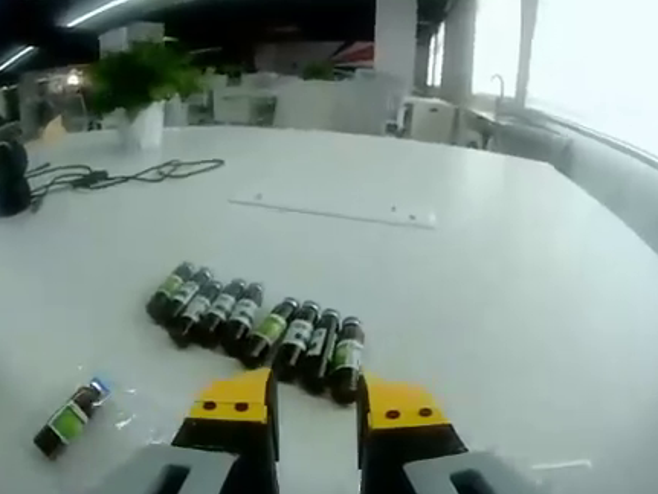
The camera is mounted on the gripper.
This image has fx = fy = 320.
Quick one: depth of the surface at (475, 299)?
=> I'd estimate 28.3 cm.
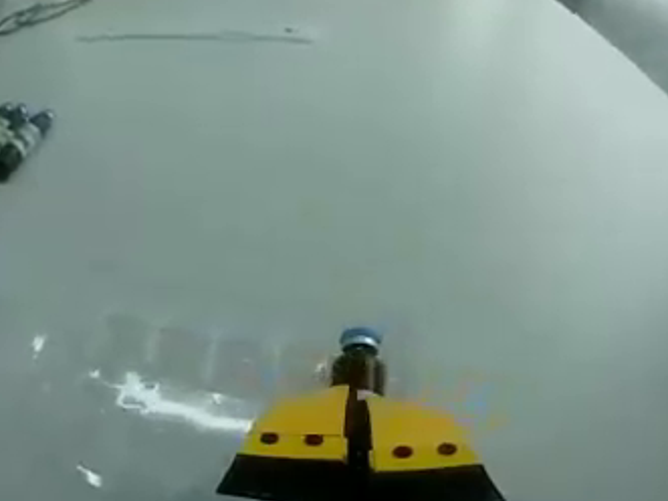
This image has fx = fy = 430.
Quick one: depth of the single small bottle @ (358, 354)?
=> I'd estimate 13.0 cm.
